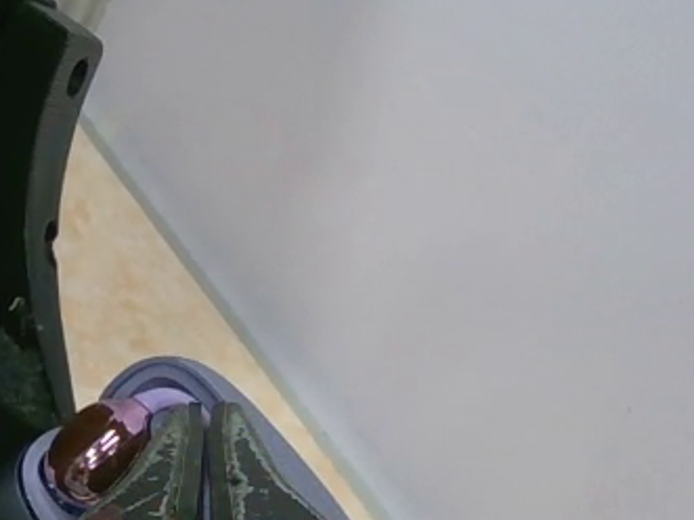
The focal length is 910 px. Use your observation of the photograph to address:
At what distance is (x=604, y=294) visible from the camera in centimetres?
58.2

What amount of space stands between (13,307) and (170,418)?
0.158 ft

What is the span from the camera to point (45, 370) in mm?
162

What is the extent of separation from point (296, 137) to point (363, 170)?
6.5 centimetres

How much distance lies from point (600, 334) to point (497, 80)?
17.3cm

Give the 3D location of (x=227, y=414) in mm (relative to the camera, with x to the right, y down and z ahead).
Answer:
(-18, 23, 133)

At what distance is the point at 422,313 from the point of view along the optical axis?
655 mm

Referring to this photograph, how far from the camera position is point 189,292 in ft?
2.362

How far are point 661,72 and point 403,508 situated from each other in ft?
1.149

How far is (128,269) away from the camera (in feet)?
2.290

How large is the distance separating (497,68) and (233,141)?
0.749 feet

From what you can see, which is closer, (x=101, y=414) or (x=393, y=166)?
(x=101, y=414)

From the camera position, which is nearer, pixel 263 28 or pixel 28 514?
pixel 28 514

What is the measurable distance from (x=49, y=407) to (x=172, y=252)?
58.9 centimetres

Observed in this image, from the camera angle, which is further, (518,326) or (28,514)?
(518,326)

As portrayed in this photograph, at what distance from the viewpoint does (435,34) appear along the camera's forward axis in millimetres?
623

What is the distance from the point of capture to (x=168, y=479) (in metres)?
0.104

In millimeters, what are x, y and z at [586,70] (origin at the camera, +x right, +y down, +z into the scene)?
(141, -113, 571)

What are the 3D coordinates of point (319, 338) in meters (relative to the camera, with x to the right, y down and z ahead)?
(-0.023, 0.062, 0.709)

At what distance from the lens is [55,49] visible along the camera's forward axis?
157 mm

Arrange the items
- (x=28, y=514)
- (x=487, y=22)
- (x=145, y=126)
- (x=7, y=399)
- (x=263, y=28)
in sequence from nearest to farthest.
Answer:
(x=28, y=514) → (x=7, y=399) → (x=487, y=22) → (x=263, y=28) → (x=145, y=126)

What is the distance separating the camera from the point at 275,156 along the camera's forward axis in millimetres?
708

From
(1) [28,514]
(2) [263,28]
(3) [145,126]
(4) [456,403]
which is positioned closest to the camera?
(1) [28,514]
